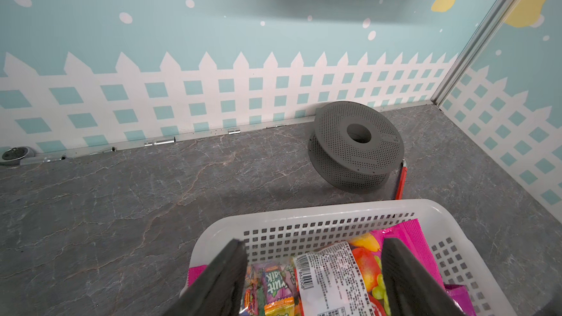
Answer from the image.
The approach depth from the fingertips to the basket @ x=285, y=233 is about 12.8 centimeters.
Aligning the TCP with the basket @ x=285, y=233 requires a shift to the left.
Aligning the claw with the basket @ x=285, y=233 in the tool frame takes 3.3 centimeters left and 14.6 centimeters down.
